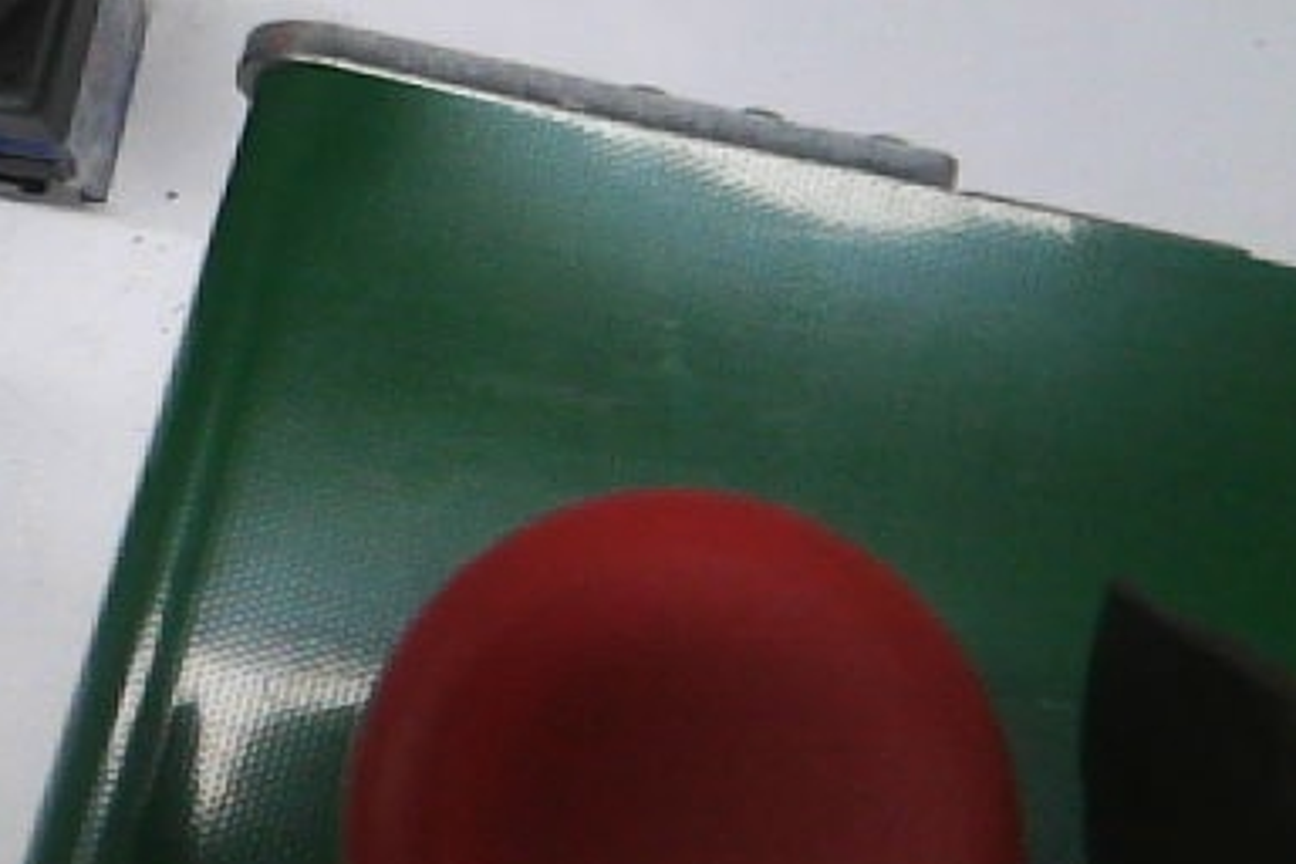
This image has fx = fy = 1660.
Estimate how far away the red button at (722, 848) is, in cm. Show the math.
Actual size ≈ 4.5 cm
Opposite edges: (345, 848), (1020, 848)
Apparent size = 1020 − 345 = 675 px
Distance = focal length × actual size / apparent size = 1660 × 4.5 / 675 = 11.1 cm
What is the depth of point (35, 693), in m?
0.24
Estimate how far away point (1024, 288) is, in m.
0.18
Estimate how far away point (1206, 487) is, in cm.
17.6
